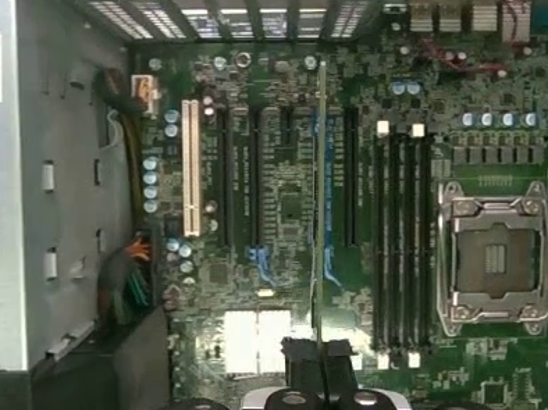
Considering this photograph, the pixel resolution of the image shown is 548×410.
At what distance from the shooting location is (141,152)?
35.7cm

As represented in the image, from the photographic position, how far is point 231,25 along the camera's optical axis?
1.016ft

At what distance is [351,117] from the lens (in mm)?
344

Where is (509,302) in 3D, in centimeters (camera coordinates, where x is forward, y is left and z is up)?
(35.6, -15.5, -6.4)

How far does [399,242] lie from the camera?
1.171ft

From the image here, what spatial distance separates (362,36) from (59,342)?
9.68 inches

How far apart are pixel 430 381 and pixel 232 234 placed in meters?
0.165

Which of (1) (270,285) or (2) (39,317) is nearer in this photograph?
(2) (39,317)

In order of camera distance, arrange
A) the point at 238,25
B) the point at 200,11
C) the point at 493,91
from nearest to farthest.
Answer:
the point at 200,11 < the point at 238,25 < the point at 493,91

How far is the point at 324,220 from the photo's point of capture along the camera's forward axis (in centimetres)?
35.7

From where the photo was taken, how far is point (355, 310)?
0.363 m

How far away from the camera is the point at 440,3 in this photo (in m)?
0.325

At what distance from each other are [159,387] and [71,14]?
0.209 metres

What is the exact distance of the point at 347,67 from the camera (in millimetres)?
351

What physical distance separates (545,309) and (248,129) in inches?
9.02

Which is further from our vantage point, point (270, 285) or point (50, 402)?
point (270, 285)

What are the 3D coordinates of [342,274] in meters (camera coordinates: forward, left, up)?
(0.362, -0.046, -0.046)

